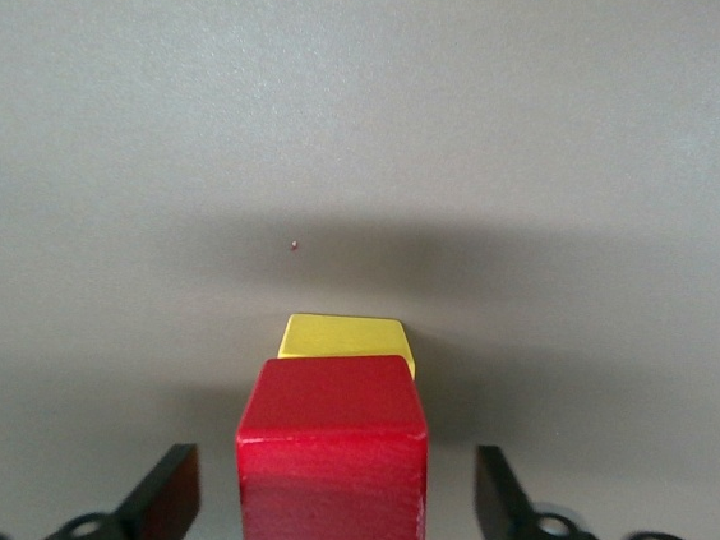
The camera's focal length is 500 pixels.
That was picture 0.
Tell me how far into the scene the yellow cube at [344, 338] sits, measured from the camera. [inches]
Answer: 7.6 inches
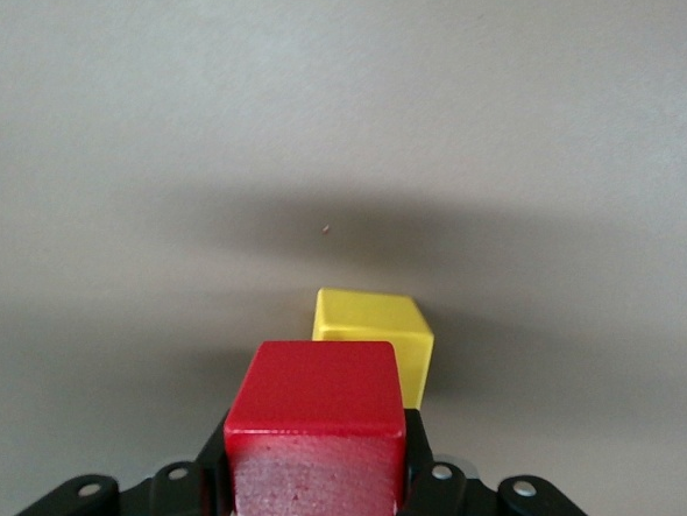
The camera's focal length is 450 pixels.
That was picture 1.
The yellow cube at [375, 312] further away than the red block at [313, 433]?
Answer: Yes
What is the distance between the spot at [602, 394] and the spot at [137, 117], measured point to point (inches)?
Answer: 11.2 inches
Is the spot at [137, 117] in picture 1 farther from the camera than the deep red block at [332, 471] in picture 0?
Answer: Yes
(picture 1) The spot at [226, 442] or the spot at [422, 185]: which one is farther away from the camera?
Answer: The spot at [422, 185]
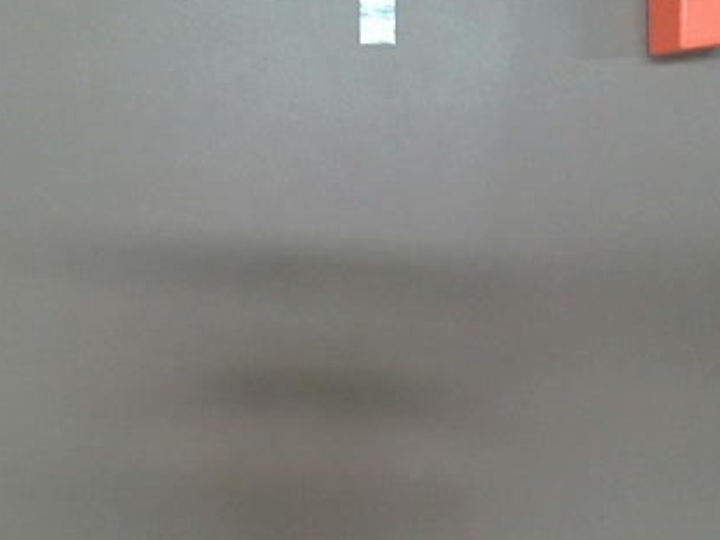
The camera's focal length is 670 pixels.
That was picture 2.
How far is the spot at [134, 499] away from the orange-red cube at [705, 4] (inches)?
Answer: 21.9 inches
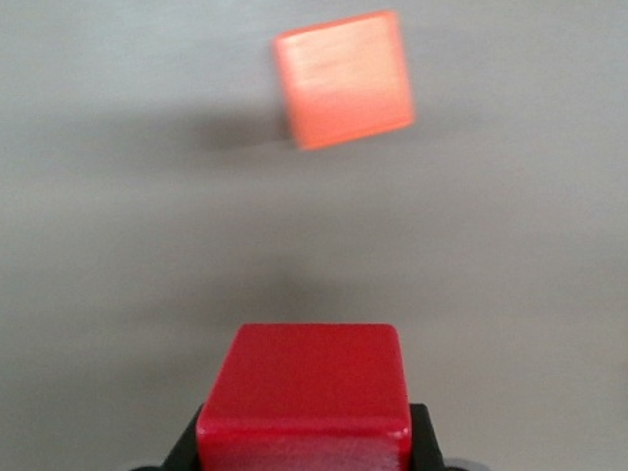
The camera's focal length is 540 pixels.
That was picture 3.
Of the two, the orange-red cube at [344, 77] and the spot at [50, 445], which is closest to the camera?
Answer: The orange-red cube at [344, 77]
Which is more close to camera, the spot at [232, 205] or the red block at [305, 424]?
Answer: The red block at [305, 424]
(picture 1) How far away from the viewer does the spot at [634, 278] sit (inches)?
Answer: 9.4 inches
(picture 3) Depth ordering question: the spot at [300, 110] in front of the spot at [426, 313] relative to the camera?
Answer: Yes
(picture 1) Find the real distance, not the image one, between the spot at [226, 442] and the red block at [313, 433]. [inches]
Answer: 0.9 inches
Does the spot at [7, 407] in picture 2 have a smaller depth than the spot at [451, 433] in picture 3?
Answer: No
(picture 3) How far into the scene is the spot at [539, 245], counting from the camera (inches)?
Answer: 12.4 inches
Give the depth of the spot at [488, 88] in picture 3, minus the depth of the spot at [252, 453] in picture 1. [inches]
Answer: 6.4 inches
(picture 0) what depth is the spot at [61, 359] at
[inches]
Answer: 8.6 inches
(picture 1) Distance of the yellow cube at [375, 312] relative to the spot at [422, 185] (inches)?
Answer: 2.6 inches
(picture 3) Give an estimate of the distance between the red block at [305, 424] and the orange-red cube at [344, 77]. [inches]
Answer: 6.1 inches
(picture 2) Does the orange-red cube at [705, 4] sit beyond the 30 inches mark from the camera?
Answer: No
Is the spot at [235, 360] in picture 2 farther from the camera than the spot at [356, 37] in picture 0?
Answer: Yes
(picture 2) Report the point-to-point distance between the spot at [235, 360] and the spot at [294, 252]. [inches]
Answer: 3.9 inches
